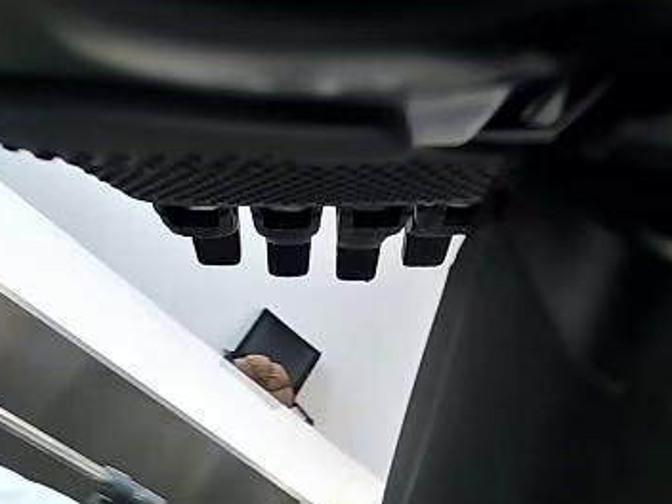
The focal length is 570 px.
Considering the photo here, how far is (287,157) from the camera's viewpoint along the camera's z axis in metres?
0.063

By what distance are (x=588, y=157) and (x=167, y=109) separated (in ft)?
0.128

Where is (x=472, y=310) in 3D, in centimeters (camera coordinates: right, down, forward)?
(1.5, 0.6, 6.3)

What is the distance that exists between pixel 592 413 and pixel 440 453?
0.020 meters

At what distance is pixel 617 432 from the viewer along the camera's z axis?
49mm

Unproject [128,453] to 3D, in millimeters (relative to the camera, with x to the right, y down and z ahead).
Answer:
(-168, 161, 434)

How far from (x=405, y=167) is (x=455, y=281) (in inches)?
0.64

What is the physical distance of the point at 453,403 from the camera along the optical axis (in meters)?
0.063

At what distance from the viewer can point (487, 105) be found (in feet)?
0.179

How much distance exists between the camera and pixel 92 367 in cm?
42.6

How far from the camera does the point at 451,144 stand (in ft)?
0.193

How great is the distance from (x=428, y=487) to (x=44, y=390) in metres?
0.417

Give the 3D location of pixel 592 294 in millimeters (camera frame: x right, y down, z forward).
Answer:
(22, 4, 50)

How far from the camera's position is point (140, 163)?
2.68 inches

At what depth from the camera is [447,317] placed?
0.072 metres

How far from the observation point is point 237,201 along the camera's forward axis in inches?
3.40

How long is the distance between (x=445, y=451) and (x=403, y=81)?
39 mm
